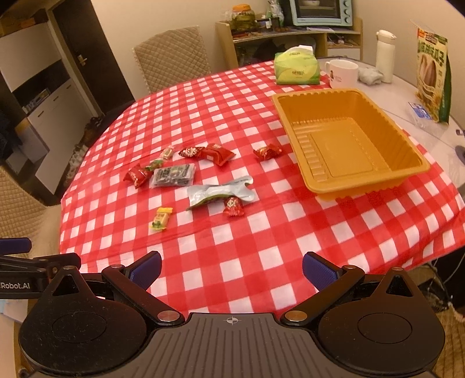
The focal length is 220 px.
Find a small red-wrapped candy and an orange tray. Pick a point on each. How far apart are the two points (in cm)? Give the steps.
Small red-wrapped candy: pixel (233, 203), depth ≈ 32.3 cm
Orange tray: pixel (349, 149), depth ≈ 36.8 cm
Offset in the image plane ≈ 24.8 cm
Depth offset = 36.8 - 32.3 = 4.5 cm
Straight-line distance = √(offset in the image plane² + depth offset²) = √(24.8² + 4.5²) = 25.2 cm
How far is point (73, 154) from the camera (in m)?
2.07
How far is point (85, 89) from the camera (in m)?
2.34
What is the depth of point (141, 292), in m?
0.07
